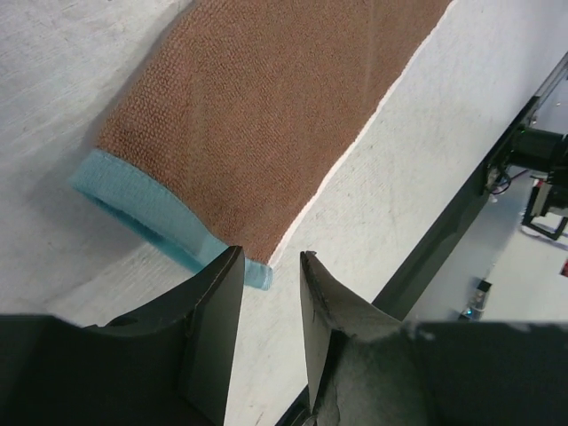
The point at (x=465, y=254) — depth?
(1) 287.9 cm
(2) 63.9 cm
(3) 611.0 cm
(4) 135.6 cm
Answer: 2
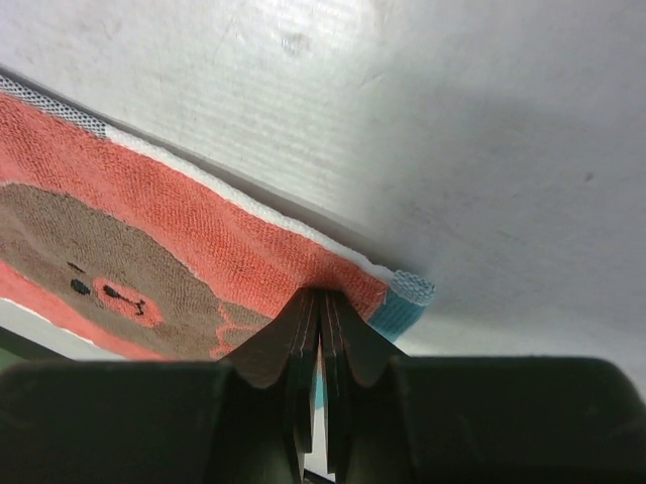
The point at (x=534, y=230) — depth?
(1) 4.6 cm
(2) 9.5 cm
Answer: 2
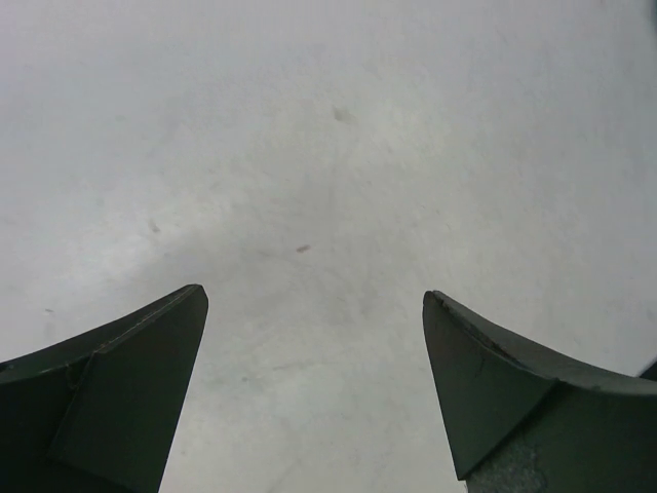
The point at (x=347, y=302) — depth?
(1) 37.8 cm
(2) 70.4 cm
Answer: 1
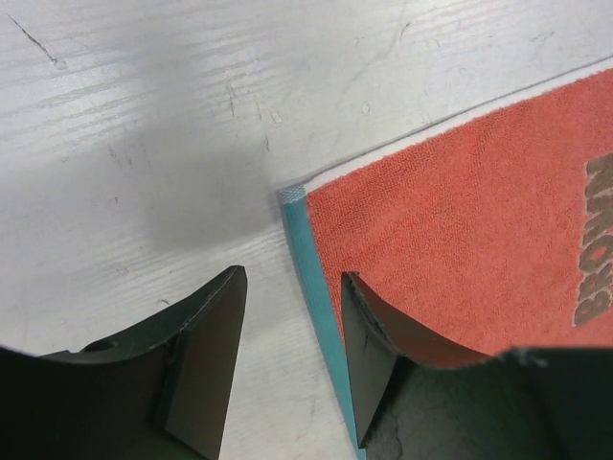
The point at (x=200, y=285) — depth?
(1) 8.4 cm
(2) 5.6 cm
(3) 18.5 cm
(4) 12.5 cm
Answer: 3
